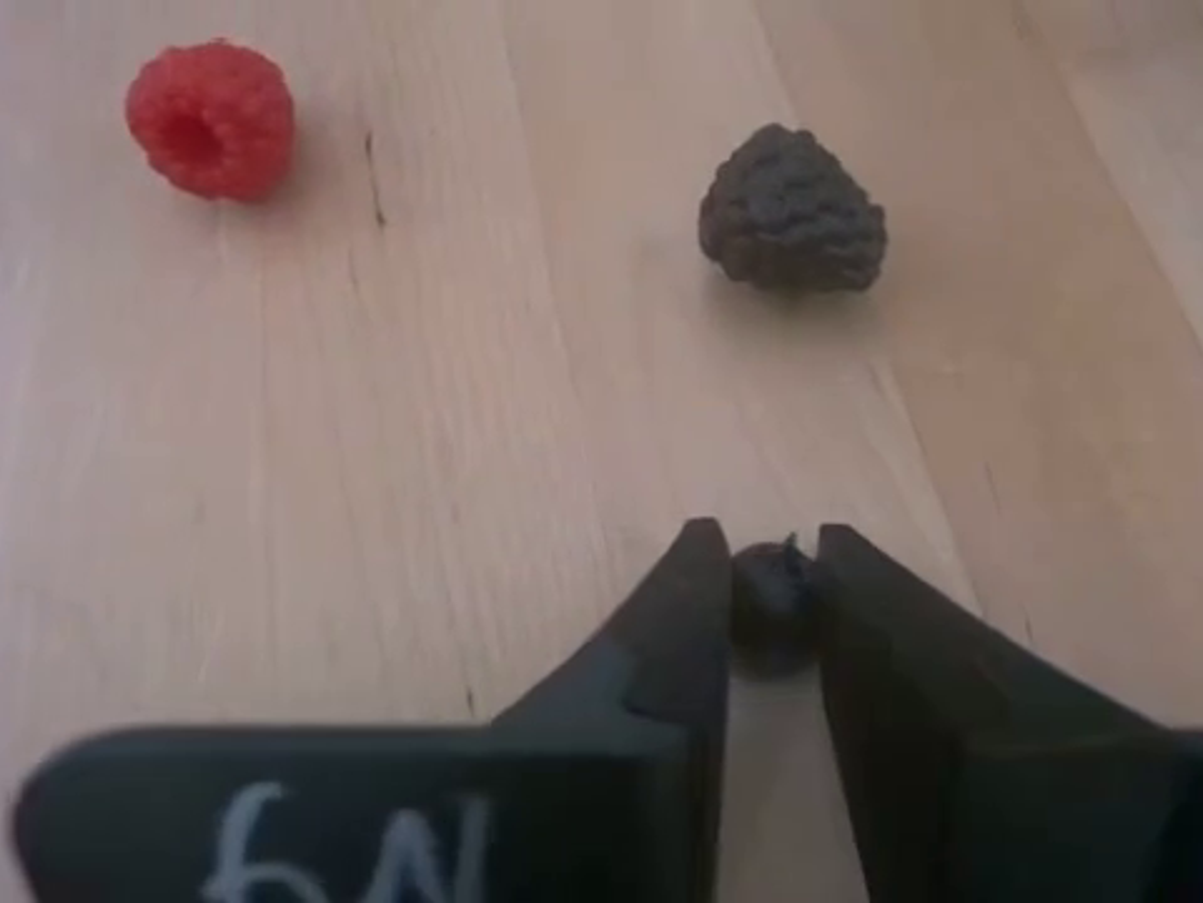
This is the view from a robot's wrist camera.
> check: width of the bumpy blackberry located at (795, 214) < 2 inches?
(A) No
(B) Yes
B
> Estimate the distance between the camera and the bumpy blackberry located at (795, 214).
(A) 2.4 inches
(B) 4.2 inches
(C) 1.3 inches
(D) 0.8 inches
B
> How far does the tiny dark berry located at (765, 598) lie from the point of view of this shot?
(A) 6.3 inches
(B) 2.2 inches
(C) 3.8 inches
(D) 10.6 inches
C
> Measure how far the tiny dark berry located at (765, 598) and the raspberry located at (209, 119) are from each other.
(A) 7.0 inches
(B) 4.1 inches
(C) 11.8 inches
B
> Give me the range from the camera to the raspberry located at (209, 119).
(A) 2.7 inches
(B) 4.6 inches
B
